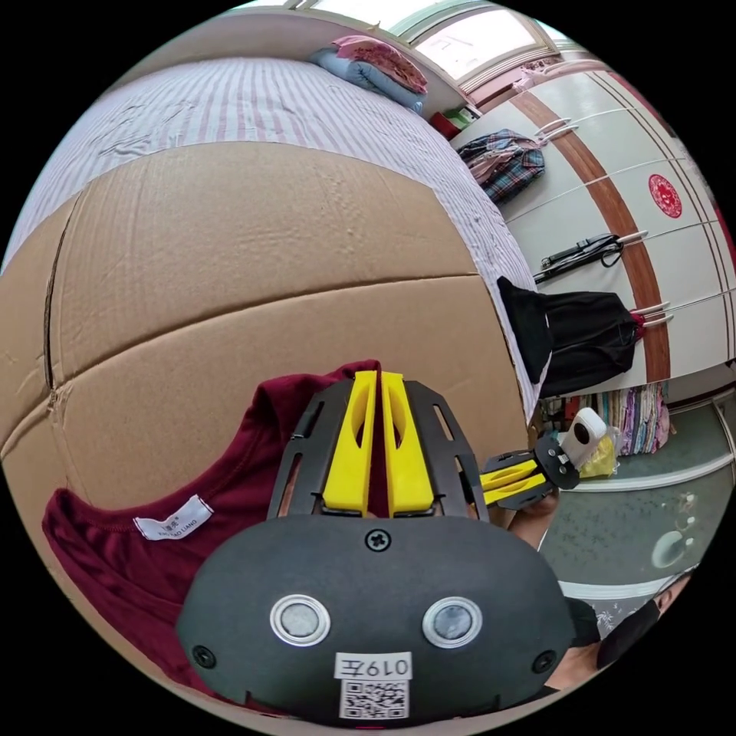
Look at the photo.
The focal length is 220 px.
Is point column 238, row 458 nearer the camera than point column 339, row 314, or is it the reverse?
It looks like point column 238, row 458 is nearer.
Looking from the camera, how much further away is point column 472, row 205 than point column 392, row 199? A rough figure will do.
Point column 472, row 205 is farther by 58 centimetres.
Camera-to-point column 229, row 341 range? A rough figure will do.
Maybe 28 centimetres.
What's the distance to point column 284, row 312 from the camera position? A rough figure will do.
33 centimetres.
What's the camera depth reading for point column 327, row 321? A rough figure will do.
Roughly 38 centimetres from the viewpoint.
